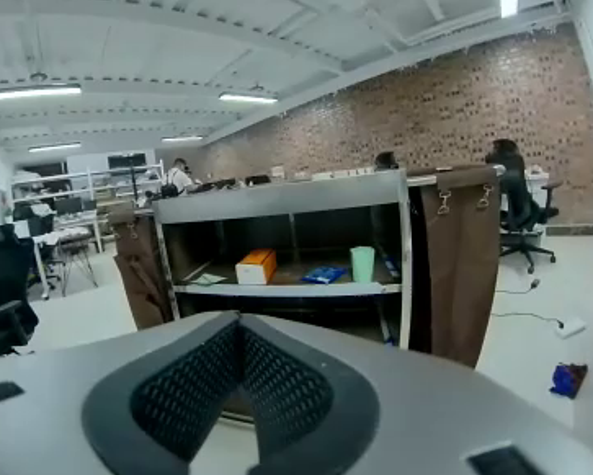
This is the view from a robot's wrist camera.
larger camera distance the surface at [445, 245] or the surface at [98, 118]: the surface at [98, 118]
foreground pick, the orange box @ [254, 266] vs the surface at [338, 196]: the surface at [338, 196]
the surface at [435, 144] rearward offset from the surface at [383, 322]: 2.2 m
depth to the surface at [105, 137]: 3.9 m
